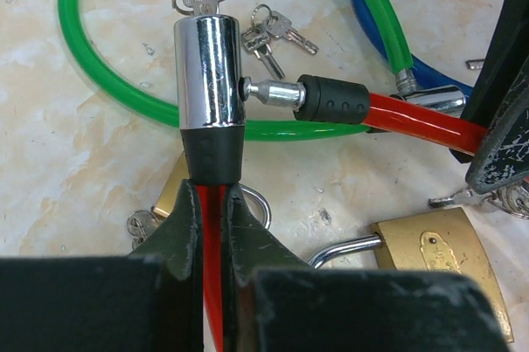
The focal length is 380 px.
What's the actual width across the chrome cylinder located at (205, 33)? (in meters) 0.023 m
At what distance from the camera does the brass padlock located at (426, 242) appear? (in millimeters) 190 mm
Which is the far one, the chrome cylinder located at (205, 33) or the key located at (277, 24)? the key
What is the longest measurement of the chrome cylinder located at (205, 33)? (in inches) 1.5 in
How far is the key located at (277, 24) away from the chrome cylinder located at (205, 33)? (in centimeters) 13.2 cm
